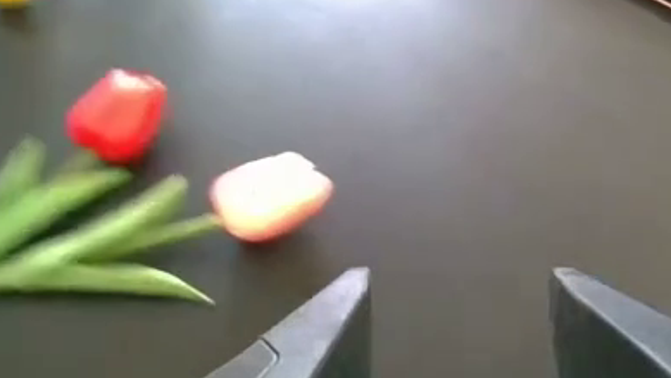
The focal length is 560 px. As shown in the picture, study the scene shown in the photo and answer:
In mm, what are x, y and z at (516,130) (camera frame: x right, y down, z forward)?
(101, -33, 300)

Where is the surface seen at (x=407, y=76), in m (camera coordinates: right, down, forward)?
(0.044, -0.066, 0.330)

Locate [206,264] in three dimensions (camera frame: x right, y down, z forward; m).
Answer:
(-0.058, 0.035, 0.269)

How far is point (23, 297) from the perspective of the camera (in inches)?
10.54

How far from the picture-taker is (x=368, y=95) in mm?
323

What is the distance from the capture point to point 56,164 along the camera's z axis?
0.311 m

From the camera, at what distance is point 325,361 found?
6.9cm

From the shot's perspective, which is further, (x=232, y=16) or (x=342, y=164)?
(x=232, y=16)

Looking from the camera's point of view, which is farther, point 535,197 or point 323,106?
point 323,106

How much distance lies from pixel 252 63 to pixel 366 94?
7.3cm

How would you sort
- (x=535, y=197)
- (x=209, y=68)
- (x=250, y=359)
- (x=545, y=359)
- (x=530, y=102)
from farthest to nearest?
(x=209, y=68)
(x=530, y=102)
(x=535, y=197)
(x=545, y=359)
(x=250, y=359)

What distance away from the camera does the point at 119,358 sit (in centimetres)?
24.7

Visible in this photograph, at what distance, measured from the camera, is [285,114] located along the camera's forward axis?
320 mm

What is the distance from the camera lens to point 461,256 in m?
0.259

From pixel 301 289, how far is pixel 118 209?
0.101 metres

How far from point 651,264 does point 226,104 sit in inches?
9.40

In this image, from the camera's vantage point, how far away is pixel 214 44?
36.0 centimetres

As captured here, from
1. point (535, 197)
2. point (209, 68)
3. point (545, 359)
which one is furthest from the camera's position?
point (209, 68)

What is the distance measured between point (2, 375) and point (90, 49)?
0.198 metres

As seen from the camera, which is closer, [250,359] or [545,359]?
[250,359]

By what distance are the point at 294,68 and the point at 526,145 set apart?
144 mm

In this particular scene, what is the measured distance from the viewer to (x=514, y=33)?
13.59 inches

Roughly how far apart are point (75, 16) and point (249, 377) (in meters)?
0.378
